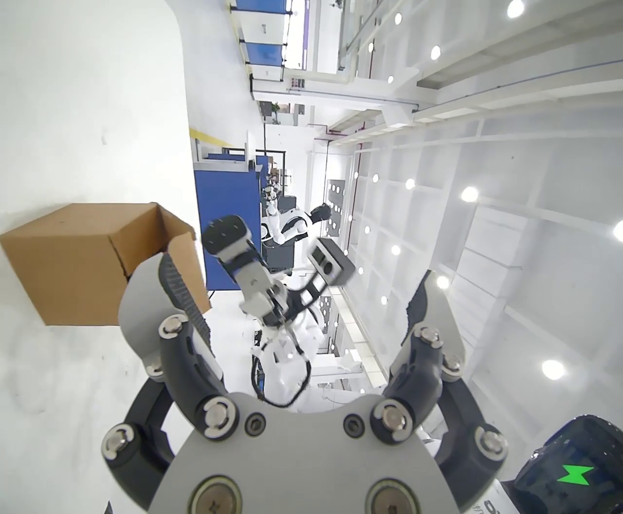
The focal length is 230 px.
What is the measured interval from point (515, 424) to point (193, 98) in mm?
6444

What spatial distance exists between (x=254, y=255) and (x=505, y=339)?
550.9cm

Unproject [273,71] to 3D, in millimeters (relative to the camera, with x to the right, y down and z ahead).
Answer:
(-676, -4317, 5061)

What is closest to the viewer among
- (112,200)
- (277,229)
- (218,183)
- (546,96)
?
(112,200)

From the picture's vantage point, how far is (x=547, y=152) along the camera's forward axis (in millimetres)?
3371

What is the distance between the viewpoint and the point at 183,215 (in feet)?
1.553

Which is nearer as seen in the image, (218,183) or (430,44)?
(218,183)

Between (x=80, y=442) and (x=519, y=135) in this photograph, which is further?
(x=519, y=135)

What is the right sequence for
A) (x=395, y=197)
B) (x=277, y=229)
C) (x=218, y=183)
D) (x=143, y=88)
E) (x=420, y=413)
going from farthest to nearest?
(x=395, y=197) → (x=277, y=229) → (x=218, y=183) → (x=143, y=88) → (x=420, y=413)

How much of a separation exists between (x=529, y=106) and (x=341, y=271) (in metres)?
5.581

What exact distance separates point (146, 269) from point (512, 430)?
5674 millimetres

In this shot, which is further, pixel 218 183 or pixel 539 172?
pixel 539 172

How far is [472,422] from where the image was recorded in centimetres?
6.6

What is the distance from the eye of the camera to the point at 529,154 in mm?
3611

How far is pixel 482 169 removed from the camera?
169.98 inches

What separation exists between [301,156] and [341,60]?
8.213ft

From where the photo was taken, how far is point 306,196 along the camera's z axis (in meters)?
7.363

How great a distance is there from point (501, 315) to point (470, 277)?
0.869 meters

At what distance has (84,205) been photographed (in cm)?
20.0

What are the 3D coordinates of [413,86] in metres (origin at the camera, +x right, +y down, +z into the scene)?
(2.434, -3.882, 4.916)

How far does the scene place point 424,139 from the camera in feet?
17.574

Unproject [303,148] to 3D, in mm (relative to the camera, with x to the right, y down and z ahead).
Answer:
(7, -3466, 6964)

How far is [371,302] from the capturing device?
287.99 inches
